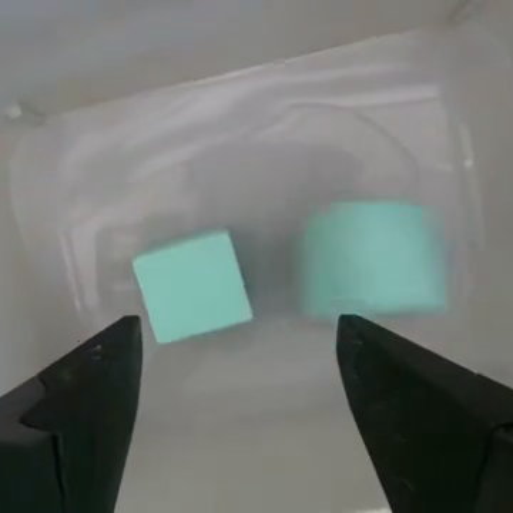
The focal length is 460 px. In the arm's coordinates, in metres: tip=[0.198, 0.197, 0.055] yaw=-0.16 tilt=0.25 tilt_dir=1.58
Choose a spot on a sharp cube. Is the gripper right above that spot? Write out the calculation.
Sharp cube: pixel (191, 287)
Where the gripper would land: (236, 316)
Error right in the picture ≈ -0.013 m
Error up in the picture ≈ 0.008 m
Picture right, in the arm's axes = (cos(yaw), sin(yaw)) = (cos(-0.16), sin(-0.16)) = (0.987, -0.159)
Picture up, in the arm's axes = (-sin(yaw), cos(yaw)) = (0.159, 0.987)
Move = error right × picture right + error up × picture up = -0.013 × (0.987, -0.159) + 0.008 × (0.159, 0.987) = (-0.012, 0.010) m
Goal = tip + move = (0.198, 0.197) + (-0.012, 0.010) = (0.186, 0.207) m
Length of the move = √((-0.012)² + 0.010²) = 0.016 m
Lined up (within 0.02 m)? 0.016 < 0.02, so yes
